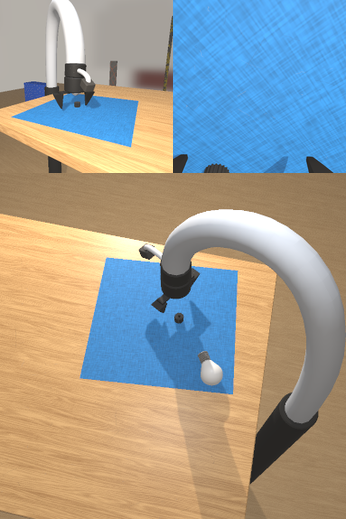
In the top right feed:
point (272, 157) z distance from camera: 6 in.
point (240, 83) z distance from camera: 4 in.
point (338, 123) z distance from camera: 5 in.
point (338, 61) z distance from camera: 4 in.
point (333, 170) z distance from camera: 6 in.
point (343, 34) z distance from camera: 4 in.
